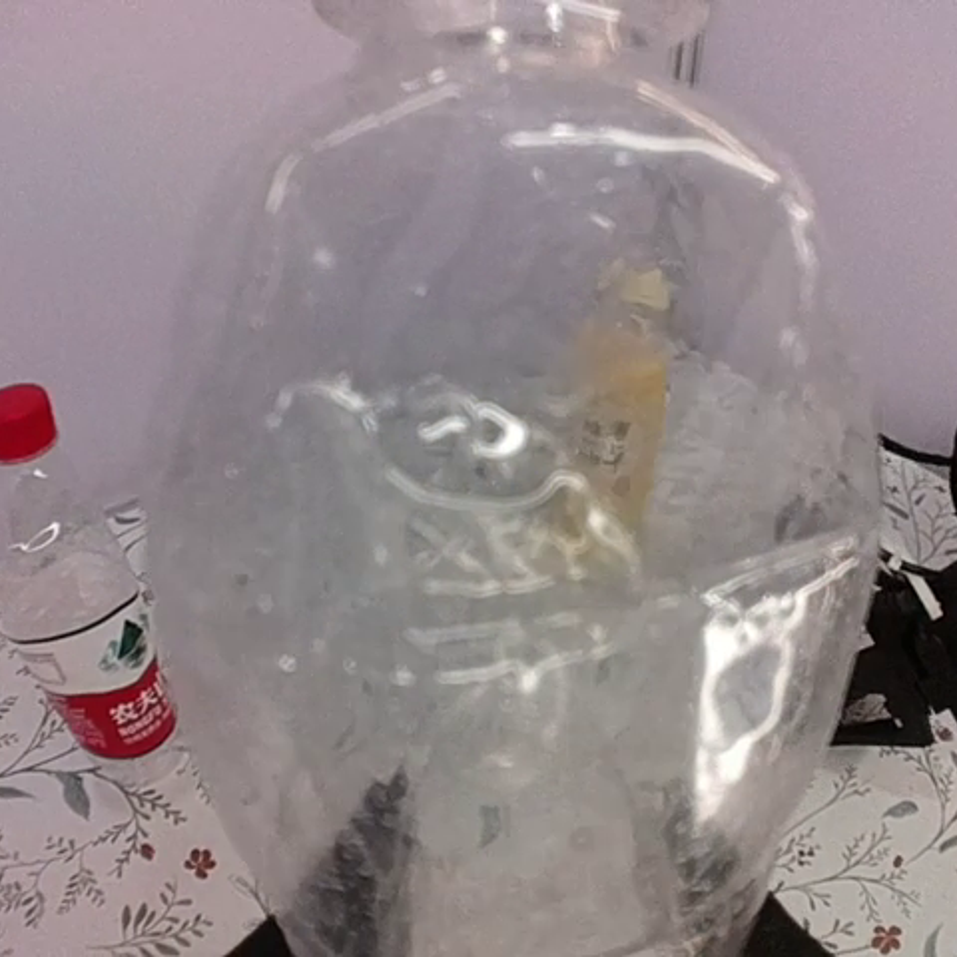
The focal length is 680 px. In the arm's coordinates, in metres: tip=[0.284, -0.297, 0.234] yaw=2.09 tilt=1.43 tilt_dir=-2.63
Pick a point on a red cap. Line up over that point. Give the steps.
Red cap: pixel (12, 417)
Going straight down, the gripper lands: below the image
Offset right in the image ~ -0.190 m
Offset up in the image ~ 0.128 m
Image right, in the arm's axes = (cos(yaw), sin(yaw)) = (cos(2.09), sin(2.09)) = (-0.496, 0.868)
Image up, in the arm's axes = (-sin(yaw), cos(yaw)) = (-0.868, -0.496)
Move = offset right * image right + offset up * image up = -0.190 * (-0.496, 0.868) + 0.128 * (-0.868, -0.496) = (-0.017, -0.228) m
Target = tip + move = (0.284, -0.297) + (-0.017, -0.228) = (0.267, -0.525) m
Length of the move = sqrt((-0.017)**2 + (-0.228)**2) = 0.229 m
Lined up before moving (within 0.02 m)? 0.229 >= 0.02, so no
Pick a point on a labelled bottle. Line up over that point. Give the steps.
Labelled bottle: pixel (66, 587)
Going straight down, the gripper lands: below the image
Offset right in the image ~ -0.186 m
Offset up in the image ~ 0.120 m
Image right, in the arm's axes = (cos(yaw), sin(yaw)) = (cos(2.09), sin(2.09)) = (-0.496, 0.868)
Image up, in the arm's axes = (-sin(yaw), cos(yaw)) = (-0.868, -0.496)
Move = offset right * image right + offset up * image up = -0.186 * (-0.496, 0.868) + 0.120 * (-0.868, -0.496) = (-0.012, -0.221) m
Target = tip + move = (0.284, -0.297) + (-0.012, -0.221) = (0.272, -0.518) m
Length of the move = sqrt((-0.012)**2 + (-0.221)**2) = 0.221 m
Lined up before moving (within 0.02 m)? 0.221 >= 0.02, so no
